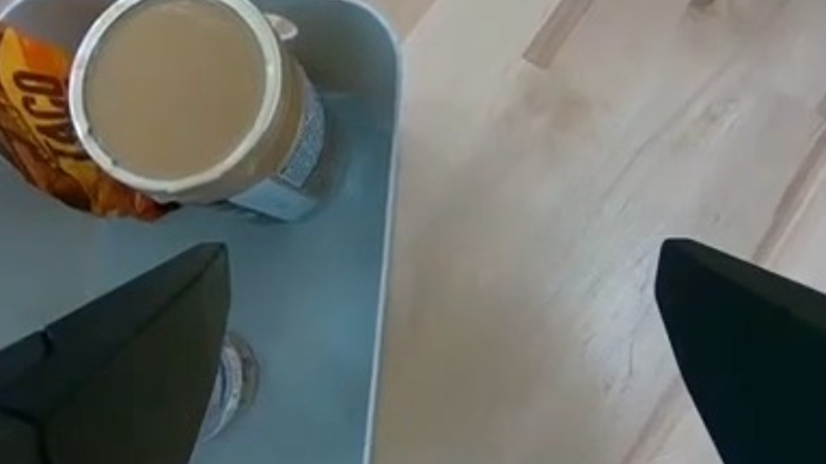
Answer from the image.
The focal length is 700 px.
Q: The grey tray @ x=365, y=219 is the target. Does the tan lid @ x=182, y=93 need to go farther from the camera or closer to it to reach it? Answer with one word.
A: Farther.
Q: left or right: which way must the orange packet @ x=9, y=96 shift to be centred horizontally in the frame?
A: Right.
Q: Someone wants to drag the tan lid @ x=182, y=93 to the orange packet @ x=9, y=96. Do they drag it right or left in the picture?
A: Left.
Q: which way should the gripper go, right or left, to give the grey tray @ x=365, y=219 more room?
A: Right.
